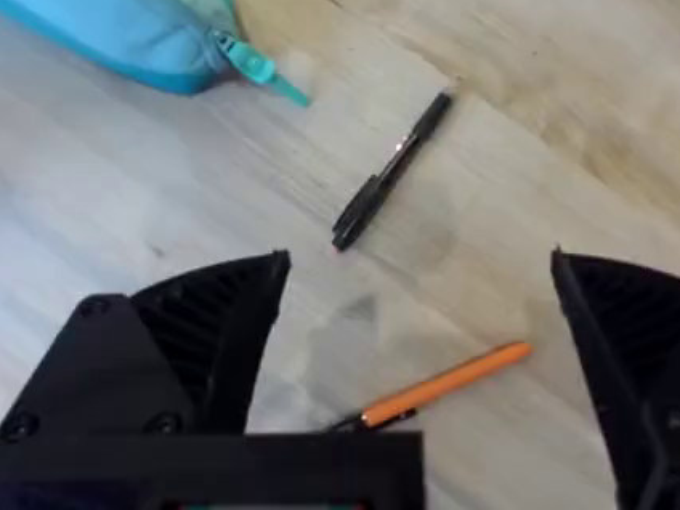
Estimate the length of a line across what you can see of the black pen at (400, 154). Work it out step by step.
Real span ≈ 13.0 cm
Endpoints: (334, 245), (448, 90)
Span in the image = √((448 − 334)² + (245 − 90)²) = 192 px
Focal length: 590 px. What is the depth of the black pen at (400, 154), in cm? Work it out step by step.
Distance from the camera = focal length × real span ÷ span in the image = 590 × 13.0 ÷ 192 = 39.9 cm
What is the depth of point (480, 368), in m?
0.373
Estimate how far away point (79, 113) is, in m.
0.395
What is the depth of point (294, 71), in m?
0.407
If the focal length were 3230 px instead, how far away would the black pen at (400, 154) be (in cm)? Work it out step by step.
Distance from the camera = focal length × real span ÷ span in the image = 3230 × 13.0 ÷ 192 = 218.7 cm
